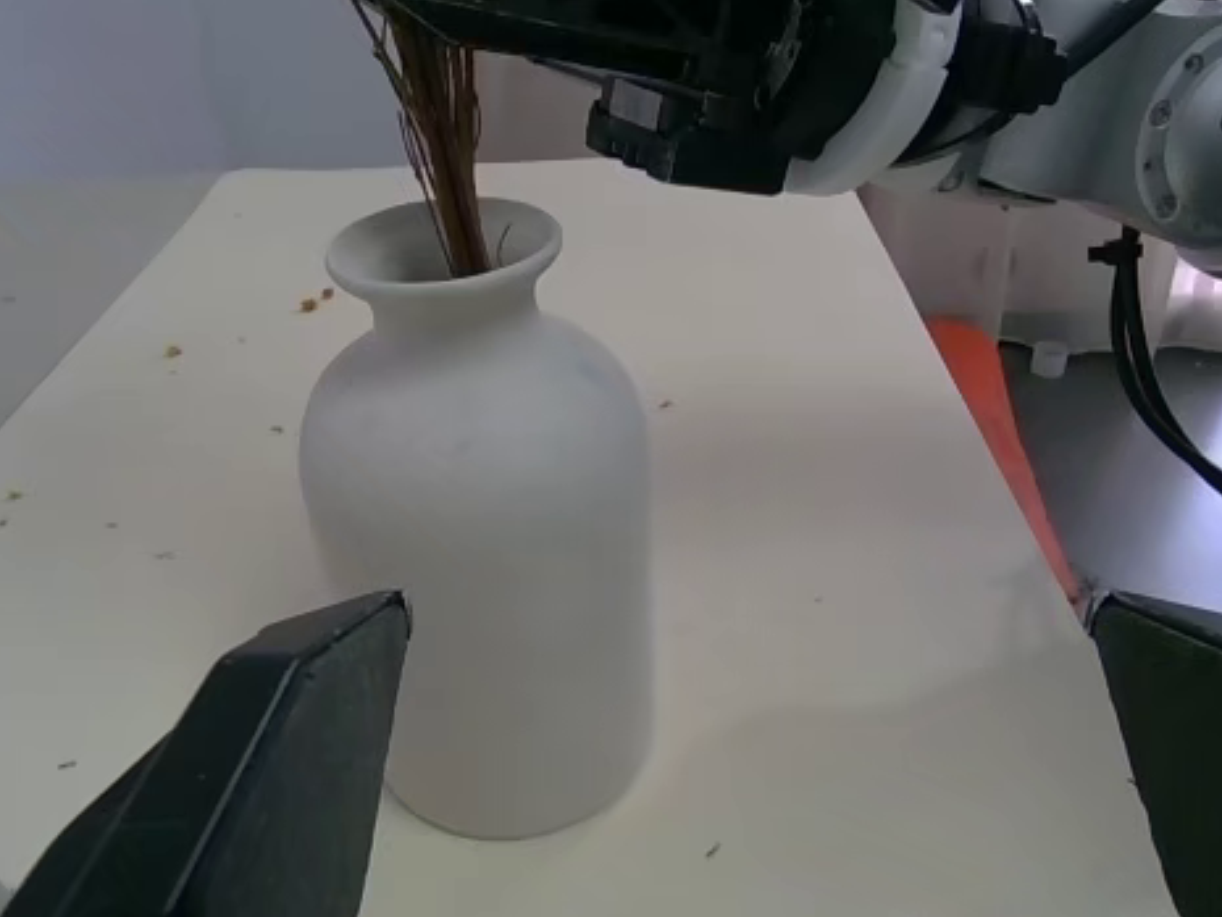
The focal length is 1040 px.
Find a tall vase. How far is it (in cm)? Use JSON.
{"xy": [474, 434], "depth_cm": 19.2}
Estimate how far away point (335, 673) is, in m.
0.081
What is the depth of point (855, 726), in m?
0.278
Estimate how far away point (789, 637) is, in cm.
30.6
